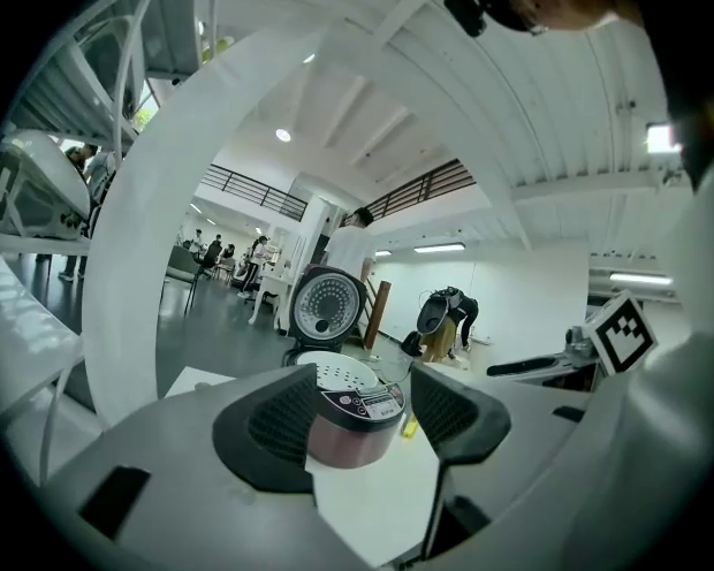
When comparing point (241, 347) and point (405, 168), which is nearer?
point (241, 347)

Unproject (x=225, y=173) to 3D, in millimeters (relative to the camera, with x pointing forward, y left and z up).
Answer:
(4166, 4197, 3510)

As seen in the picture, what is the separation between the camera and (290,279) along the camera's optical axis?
8.720 feet

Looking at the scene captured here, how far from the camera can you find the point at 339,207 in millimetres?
6170

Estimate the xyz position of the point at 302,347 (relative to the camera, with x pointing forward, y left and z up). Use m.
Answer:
(0.532, 0.177, -0.199)

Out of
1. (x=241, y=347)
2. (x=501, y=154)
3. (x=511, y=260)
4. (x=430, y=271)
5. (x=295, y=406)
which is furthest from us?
(x=430, y=271)

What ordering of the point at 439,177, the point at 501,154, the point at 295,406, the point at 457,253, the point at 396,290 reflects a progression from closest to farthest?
the point at 295,406 < the point at 501,154 < the point at 439,177 < the point at 457,253 < the point at 396,290

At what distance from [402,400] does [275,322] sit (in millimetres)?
2566

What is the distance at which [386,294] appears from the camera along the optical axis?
10.269 ft

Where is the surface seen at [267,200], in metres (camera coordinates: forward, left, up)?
(5.022, 2.940, 2.755)

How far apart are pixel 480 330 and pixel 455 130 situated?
9.421 feet

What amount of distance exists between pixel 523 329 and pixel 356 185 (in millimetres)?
6314

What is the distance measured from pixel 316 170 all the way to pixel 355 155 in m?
1.42

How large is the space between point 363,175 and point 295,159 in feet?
8.05

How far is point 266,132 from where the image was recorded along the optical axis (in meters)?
4.13

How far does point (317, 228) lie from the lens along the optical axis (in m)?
2.48

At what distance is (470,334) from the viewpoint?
2.66 m

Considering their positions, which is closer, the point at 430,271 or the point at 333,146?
the point at 430,271

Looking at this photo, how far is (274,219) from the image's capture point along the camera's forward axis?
516.1 cm

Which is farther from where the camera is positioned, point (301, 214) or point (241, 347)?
point (301, 214)

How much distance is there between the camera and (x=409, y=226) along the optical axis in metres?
3.10

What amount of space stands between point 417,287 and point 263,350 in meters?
3.36

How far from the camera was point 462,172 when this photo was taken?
7.340 ft
